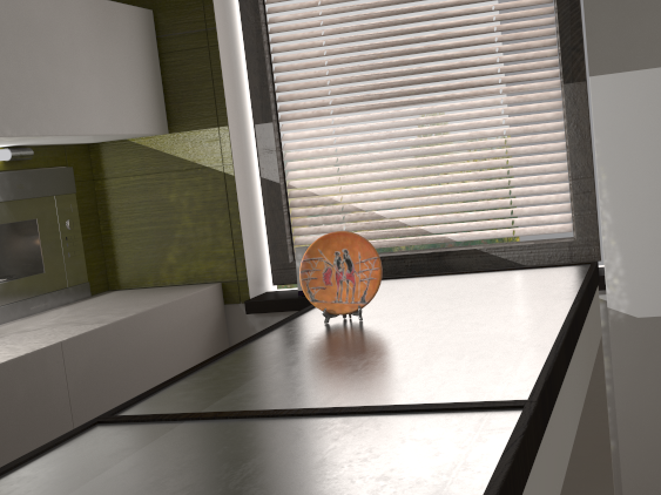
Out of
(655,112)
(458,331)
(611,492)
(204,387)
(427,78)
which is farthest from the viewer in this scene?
(427,78)

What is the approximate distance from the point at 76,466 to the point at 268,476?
288mm

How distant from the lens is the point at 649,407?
10.7 ft

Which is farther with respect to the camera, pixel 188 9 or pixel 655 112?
pixel 188 9

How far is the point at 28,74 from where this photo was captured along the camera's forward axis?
294cm

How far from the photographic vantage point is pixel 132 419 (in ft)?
5.00

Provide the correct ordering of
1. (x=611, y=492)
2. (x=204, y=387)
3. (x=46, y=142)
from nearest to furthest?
(x=204, y=387)
(x=611, y=492)
(x=46, y=142)

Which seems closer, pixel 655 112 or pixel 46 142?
pixel 655 112

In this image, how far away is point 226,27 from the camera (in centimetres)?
374

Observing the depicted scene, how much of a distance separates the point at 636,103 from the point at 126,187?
1816 millimetres

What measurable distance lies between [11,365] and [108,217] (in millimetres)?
1394

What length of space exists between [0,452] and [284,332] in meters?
0.79

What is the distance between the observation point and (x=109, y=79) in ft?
11.1

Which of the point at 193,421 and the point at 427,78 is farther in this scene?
the point at 427,78

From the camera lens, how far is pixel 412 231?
12.2 ft

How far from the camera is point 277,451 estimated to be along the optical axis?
50.3 inches

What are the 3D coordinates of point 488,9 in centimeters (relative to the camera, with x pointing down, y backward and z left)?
(-81, -356, -54)

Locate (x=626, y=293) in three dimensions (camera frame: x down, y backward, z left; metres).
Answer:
(0.15, -3.23, -0.93)

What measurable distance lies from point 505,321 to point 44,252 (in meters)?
1.98

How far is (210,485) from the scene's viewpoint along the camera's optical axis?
46.1 inches

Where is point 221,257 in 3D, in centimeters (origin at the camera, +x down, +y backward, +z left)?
(4, -375, 39)

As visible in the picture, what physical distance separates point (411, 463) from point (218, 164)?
8.69ft

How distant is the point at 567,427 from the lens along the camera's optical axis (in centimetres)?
173
